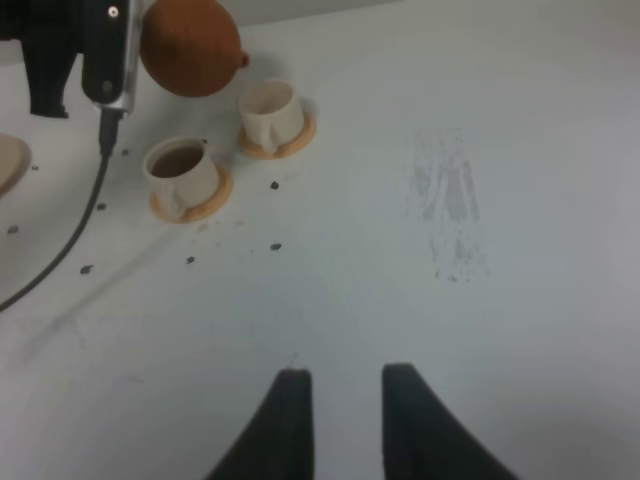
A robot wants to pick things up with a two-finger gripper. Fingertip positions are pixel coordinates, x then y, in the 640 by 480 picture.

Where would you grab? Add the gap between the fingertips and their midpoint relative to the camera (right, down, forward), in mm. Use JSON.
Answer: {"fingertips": [[234, 134], [313, 111]], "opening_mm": 77, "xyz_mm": [-41, -113, 564]}

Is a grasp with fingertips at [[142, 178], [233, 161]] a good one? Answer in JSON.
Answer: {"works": true}

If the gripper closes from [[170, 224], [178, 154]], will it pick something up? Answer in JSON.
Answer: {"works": true}

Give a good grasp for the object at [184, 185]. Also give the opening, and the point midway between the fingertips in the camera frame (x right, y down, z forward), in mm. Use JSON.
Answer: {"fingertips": [[145, 203], [228, 166]], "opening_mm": 78, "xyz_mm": [-115, -52, 529]}

